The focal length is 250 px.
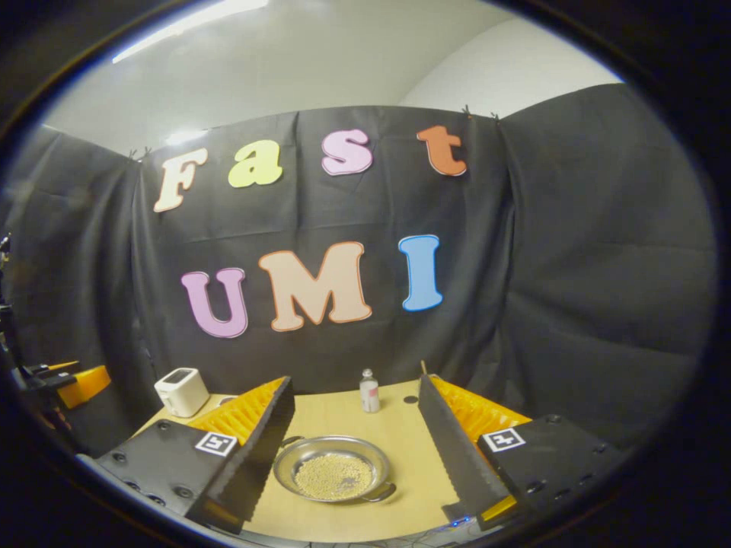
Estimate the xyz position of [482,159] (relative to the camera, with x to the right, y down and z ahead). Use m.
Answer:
(0.526, -0.582, 0.892)

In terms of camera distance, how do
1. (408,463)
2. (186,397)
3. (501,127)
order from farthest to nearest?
(501,127)
(186,397)
(408,463)

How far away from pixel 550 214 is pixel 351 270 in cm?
82.4

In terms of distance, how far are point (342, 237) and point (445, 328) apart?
0.569 meters

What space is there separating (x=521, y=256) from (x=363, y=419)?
95.5 centimetres

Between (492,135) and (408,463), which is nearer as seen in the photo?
(408,463)

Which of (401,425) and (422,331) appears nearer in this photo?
(401,425)

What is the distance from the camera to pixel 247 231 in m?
0.779

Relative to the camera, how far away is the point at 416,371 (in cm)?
94.6

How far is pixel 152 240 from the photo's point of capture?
712mm

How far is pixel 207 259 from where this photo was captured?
2.501ft

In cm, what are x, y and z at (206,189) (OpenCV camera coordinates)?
(-59.8, -37.1, 73.7)

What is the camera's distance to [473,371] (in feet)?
3.326

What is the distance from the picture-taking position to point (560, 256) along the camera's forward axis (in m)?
0.699

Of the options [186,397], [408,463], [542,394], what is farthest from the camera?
[542,394]

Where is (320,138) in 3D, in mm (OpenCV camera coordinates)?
(-165, -593, 800)

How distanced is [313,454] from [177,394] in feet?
1.774

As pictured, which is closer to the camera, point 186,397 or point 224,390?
point 186,397

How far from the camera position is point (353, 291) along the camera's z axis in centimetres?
86.7

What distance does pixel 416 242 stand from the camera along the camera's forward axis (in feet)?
2.902

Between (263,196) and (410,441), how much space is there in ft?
3.373

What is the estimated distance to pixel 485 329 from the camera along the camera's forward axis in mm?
974

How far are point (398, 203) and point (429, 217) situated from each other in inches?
5.34
